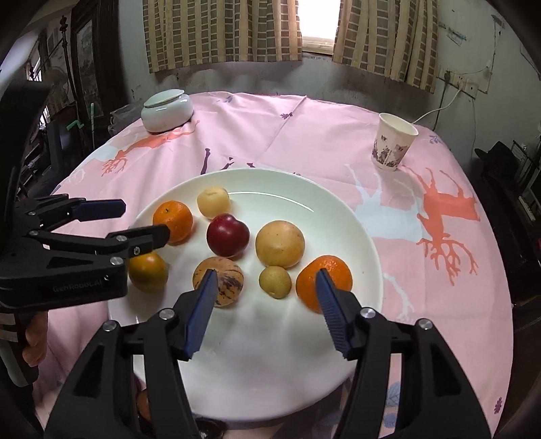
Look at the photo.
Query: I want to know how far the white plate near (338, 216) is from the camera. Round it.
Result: 21 cm
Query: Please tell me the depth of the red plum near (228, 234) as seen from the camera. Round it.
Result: 18 cm
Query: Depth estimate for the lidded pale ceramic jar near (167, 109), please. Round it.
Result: 39 cm
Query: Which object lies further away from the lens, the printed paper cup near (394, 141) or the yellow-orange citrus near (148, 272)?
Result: the printed paper cup
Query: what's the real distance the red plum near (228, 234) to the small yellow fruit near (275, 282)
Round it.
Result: 6 cm
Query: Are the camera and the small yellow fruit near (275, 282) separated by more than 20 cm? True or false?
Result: false
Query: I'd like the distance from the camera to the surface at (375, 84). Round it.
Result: 72 cm
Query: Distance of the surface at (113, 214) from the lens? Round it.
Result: 16 cm
